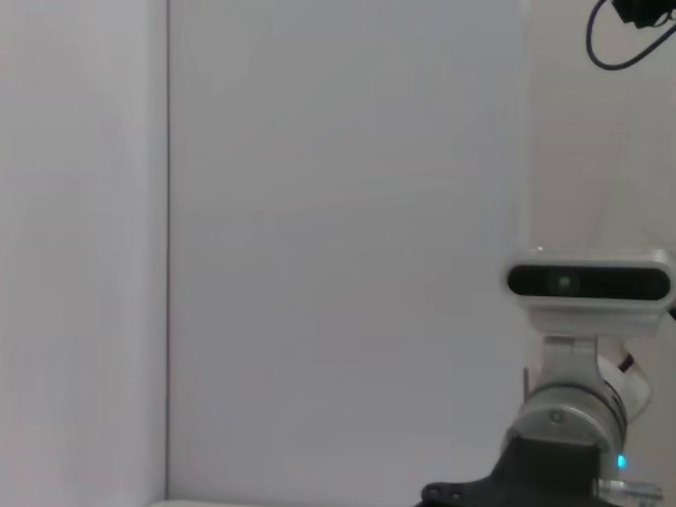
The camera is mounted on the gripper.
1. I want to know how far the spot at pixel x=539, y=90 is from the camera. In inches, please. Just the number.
63.7
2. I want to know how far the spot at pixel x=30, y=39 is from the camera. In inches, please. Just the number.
27.4
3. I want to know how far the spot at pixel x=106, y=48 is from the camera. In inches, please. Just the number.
31.9
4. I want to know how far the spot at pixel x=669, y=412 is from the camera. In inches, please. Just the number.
62.9
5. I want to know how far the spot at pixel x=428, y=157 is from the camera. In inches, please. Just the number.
32.7
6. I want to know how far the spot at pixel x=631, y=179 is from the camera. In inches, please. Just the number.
62.0
